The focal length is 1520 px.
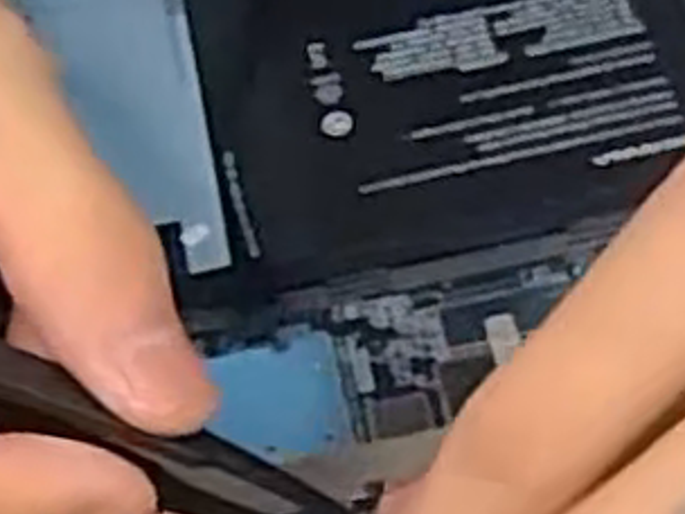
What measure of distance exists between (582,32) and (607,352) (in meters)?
0.13

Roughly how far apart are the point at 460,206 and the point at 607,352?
0.09m

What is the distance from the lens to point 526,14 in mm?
307

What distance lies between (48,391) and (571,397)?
7.0 centimetres

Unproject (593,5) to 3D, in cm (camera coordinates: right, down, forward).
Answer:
(5.1, -5.1, 30.7)

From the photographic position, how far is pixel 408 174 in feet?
0.95

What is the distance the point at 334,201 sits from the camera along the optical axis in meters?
0.29

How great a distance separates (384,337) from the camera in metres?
0.27

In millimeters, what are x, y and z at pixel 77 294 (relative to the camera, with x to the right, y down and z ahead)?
(-36, 5, 208)

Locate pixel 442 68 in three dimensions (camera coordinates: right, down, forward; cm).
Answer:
(2.0, -3.7, 30.3)

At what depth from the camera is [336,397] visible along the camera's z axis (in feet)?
0.86

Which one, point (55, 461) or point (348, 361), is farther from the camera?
point (348, 361)

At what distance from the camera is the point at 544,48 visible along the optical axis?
0.30 meters

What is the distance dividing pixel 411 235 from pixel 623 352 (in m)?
0.10

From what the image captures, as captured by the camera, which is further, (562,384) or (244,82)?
(244,82)

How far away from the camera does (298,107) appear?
29.9cm

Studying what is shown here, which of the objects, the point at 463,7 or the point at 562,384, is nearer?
the point at 562,384

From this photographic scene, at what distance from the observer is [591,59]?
0.981 ft

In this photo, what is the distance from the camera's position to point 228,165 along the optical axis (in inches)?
11.48

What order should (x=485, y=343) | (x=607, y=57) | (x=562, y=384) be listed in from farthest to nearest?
(x=607, y=57)
(x=485, y=343)
(x=562, y=384)

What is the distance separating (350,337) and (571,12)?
86mm

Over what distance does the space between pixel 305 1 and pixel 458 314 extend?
0.271 feet

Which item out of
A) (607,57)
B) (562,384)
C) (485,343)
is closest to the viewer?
(562,384)
